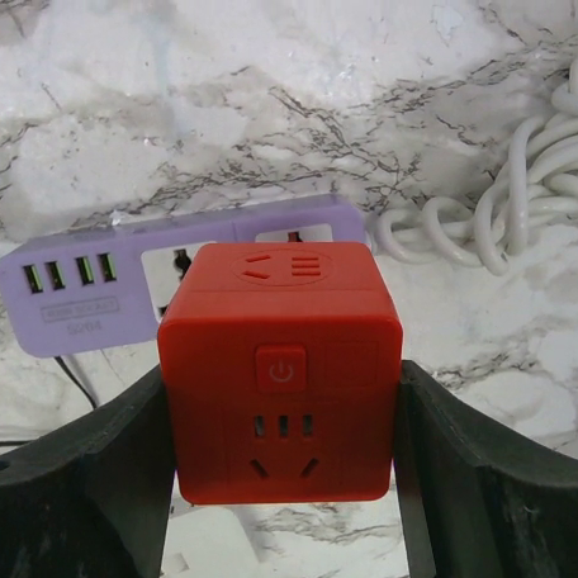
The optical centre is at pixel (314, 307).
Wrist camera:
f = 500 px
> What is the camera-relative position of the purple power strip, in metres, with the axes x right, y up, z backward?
(-0.104, 0.006, -0.215)
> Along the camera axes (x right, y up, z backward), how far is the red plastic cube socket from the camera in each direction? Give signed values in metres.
(-0.008, -0.006, -0.116)
